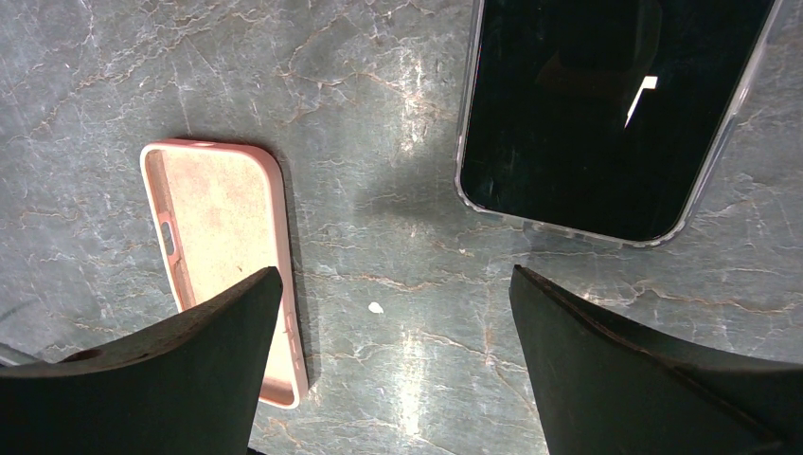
Sweeping your eyes across from the left edge, would the phone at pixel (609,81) be seen after or before the midpoint?
1. before
2. after
Answer: 2
If each half of the frame held a separate inventory, which half's inventory, left or right, would be missing the phone?
1. left
2. right
Answer: 1
If you guide a person sharing the camera's view toward the case at pixel (213,182) by clock directions, with 12 straight ahead, is it closer to 3 o'clock or 9 o'clock?
1. 3 o'clock
2. 9 o'clock
Answer: 2
To remove the case at pixel (213,182) from the shot by discarding one half, right or left, which half goes?
1. left
2. right
Answer: 1
